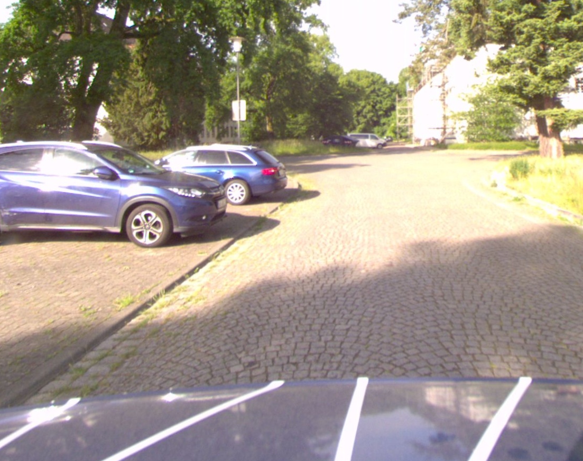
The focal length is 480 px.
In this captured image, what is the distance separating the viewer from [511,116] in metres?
43.6

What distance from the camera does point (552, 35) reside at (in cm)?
1568

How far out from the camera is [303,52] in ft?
193

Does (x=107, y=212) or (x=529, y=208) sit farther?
(x=529, y=208)

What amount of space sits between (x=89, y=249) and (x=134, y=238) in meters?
1.21

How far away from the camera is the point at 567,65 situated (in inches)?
585

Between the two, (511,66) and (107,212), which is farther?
(511,66)

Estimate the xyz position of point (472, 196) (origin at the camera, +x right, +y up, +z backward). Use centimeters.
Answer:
(507, 89, -1284)

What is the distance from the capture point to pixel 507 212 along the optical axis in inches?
395

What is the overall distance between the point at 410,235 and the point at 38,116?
24600 mm

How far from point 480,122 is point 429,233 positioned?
4099 cm

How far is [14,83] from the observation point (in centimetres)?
3180

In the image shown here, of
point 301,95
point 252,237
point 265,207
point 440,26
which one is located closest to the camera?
point 252,237

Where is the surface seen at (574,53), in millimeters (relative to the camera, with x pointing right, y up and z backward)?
(10395, 6309, -15458)

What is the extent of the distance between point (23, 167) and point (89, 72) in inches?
694

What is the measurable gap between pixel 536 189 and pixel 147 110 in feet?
132

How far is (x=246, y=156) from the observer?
1212 centimetres

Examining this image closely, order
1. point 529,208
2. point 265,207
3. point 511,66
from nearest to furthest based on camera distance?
point 529,208 → point 265,207 → point 511,66

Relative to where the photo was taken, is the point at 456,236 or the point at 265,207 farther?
the point at 265,207

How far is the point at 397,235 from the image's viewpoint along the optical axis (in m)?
8.01

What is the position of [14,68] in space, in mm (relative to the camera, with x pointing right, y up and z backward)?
(-16501, 9952, -30684)

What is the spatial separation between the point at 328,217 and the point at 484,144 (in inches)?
1441

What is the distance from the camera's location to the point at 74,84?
2479 cm
